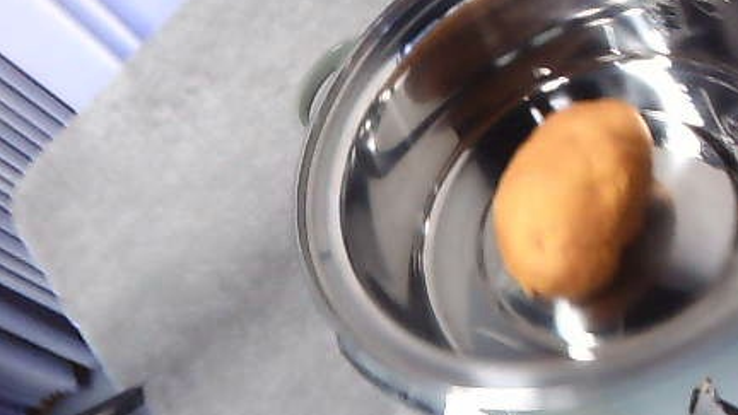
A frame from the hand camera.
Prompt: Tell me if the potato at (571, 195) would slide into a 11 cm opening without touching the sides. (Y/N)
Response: Y

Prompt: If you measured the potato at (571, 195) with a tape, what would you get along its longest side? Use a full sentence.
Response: Physically, the potato at (571, 195) is about 9.2 cm in length.

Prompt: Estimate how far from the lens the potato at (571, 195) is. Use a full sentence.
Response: The camera sees the potato at (571, 195) at a depth of 32.2 cm.

